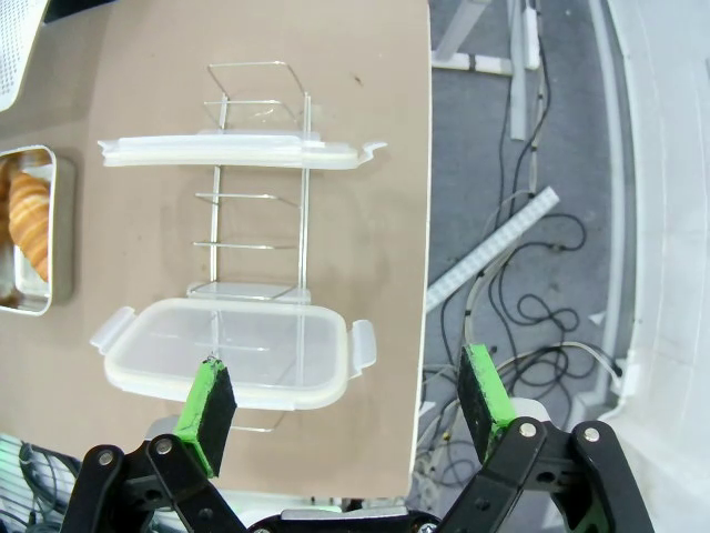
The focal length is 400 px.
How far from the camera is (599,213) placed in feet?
4.175

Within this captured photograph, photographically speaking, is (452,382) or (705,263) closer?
(705,263)

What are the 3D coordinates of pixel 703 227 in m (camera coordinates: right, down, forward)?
(1.038, -0.139, 0.871)

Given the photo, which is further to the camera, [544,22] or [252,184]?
[544,22]

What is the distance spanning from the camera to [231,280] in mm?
393

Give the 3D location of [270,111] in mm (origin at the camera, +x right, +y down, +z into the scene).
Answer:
(-85, -162, 377)

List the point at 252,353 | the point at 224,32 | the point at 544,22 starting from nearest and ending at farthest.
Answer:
1. the point at 252,353
2. the point at 224,32
3. the point at 544,22

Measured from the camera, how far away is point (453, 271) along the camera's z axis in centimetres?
129.1

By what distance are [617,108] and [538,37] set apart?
0.400 metres

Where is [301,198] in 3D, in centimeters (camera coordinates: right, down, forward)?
(-5.2, -7.3, 38.4)

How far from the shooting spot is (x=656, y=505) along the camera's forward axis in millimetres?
857

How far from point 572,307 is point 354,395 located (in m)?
1.195

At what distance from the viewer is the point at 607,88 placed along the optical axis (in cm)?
121.9

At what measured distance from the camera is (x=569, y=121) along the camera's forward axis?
1242mm

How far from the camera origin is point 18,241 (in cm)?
34.8

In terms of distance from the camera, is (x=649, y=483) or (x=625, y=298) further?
(x=625, y=298)

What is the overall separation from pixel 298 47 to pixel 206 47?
0.337 feet

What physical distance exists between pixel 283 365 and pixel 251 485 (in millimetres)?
236

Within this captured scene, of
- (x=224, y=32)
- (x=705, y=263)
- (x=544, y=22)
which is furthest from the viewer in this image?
(x=544, y=22)

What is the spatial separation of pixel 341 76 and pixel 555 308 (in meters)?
1.226

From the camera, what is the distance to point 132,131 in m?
0.377

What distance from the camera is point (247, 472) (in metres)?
0.416

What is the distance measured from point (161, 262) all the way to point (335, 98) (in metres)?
0.246
